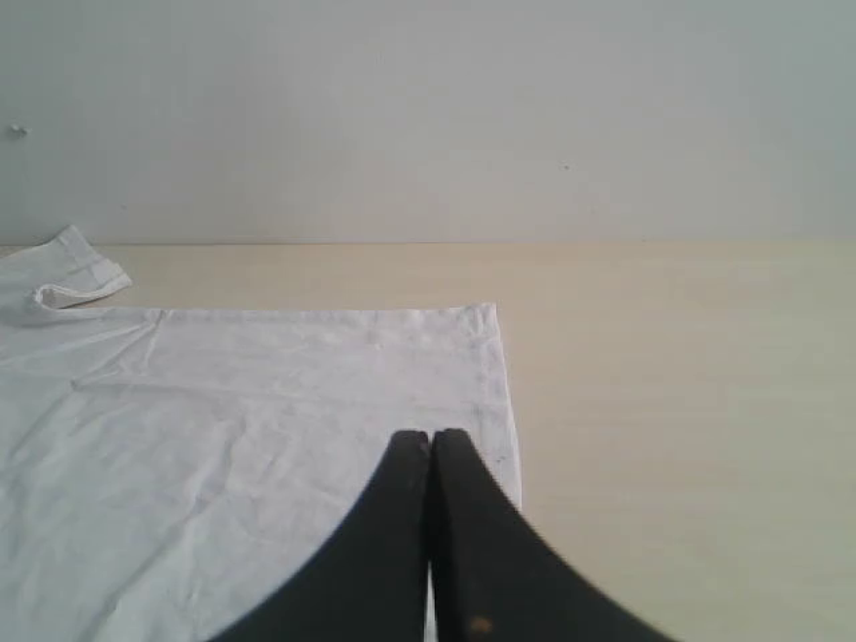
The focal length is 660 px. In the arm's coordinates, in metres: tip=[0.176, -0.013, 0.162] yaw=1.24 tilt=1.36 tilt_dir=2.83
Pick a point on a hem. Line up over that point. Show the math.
Hem: at (503, 401)
Going straight down, the gripper lands: below the picture
Error right in the picture ≈ 0.045 m
Error up in the picture ≈ 0.254 m
Picture right, in the arm's axes = (cos(yaw), sin(yaw)) = (cos(1.24), sin(1.24)) = (0.325, 0.946)
Picture up, in the arm's axes = (-sin(yaw), cos(yaw)) = (-0.946, 0.325)
Move = error right · picture right + error up · picture up = 0.045 · (0.325, 0.946) + 0.254 · (-0.946, 0.325) = (-0.226, 0.125) m
Target = tip + move = (0.176, -0.013) + (-0.226, 0.125) = (-0.050, 0.112) m
Length of the move = √((-0.226)² + 0.125²) = 0.258 m
Lined up before the move (within 0.02 m)? 0.258 ≥ 0.02, so no
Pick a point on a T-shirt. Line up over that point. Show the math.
T-shirt: at (240, 428)
Going straight down, the gripper lands: below the picture
Error right in the picture ≈ -0.129 m
Error up in the picture ≈ 0.233 m
Picture right, in the arm's axes = (cos(yaw), sin(yaw)) = (cos(1.24), sin(1.24)) = (0.325, 0.946)
Picture up, in the arm's axes = (-sin(yaw), cos(yaw)) = (-0.946, 0.325)
Move = error right · picture right + error up · picture up = -0.129 · (0.325, 0.946) + 0.233 · (-0.946, 0.325) = (-0.262, -0.046) m
Target = tip + move = (0.176, -0.013) + (-0.262, -0.046) = (-0.086, -0.059) m
Length of the move = √((-0.262)² + (-0.046)²) = 0.266 m
Lined up before the move (within 0.02 m)? 0.266 ≥ 0.02, so no
